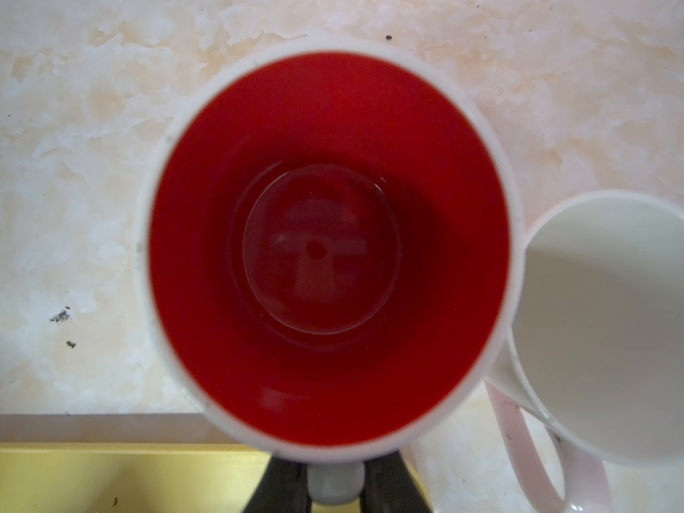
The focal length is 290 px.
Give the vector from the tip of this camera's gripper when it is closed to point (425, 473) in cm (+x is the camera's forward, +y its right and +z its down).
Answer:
(8.9, 5.4, 7.9)

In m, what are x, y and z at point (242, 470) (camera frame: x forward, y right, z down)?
(0.183, -0.063, 0.125)

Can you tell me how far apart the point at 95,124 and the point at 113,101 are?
0.067 ft

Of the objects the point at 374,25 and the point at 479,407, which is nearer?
the point at 479,407

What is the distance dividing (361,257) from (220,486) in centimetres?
16.5

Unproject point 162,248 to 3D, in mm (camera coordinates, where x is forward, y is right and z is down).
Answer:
(65, -41, -2)

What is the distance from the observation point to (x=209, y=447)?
0.18 m

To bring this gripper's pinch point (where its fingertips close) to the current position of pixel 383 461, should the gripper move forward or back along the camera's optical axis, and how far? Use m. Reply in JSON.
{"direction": "back", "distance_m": 0.030}

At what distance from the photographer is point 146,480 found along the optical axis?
182 mm

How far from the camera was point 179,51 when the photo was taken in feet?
0.69

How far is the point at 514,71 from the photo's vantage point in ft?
0.69

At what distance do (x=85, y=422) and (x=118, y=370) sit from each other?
36 mm

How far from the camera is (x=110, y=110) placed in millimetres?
205

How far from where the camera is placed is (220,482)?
182mm

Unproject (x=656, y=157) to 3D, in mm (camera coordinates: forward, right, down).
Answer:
(206, 223, -65)

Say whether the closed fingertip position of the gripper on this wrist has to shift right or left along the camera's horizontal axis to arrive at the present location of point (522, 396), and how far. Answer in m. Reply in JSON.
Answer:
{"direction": "right", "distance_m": 0.061}

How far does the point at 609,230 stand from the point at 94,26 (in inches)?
13.64

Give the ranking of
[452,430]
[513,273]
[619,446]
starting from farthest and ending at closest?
[452,430], [619,446], [513,273]

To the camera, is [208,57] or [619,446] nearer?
[619,446]

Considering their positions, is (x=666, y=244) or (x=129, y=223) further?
(x=129, y=223)

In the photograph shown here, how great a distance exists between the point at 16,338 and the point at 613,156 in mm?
430

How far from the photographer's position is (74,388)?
18.9cm

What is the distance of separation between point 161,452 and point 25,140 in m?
0.23

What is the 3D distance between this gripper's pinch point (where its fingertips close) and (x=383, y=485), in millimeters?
37

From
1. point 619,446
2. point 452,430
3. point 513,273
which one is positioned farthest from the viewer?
point 452,430

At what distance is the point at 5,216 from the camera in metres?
0.20

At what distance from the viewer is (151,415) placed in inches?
7.38
